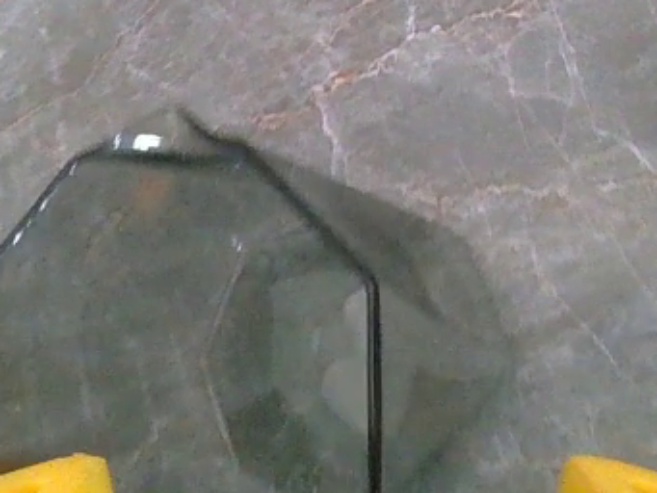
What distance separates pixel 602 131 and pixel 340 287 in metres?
0.111

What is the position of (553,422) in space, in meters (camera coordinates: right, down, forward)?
(0.056, 0.044, 0.190)

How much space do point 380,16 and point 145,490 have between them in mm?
151

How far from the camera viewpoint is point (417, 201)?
20.9 centimetres

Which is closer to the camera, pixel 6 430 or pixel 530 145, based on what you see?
pixel 6 430

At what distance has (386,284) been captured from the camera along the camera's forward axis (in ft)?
0.373

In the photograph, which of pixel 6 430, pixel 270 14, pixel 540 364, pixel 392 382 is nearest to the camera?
pixel 392 382

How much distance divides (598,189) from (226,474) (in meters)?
0.124

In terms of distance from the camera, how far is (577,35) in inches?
7.77

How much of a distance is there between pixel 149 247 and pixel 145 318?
0.038ft

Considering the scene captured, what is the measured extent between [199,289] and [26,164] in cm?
16.8

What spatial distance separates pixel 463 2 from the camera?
0.210 meters

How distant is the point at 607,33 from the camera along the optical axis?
19.5 cm

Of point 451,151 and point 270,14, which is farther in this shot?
point 270,14

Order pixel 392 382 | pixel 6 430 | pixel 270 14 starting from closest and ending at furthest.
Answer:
pixel 392 382 → pixel 6 430 → pixel 270 14

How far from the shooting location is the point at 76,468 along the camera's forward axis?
8.6 centimetres

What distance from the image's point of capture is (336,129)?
220 millimetres

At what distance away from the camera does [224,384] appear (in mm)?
118

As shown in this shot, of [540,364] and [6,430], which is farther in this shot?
[540,364]

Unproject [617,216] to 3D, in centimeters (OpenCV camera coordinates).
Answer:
(7.3, -0.8, 18.9)

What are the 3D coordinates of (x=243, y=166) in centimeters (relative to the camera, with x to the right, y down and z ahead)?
(-1.4, -1.3, 12.1)

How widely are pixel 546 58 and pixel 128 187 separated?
0.407ft

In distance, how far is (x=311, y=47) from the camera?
0.226 meters
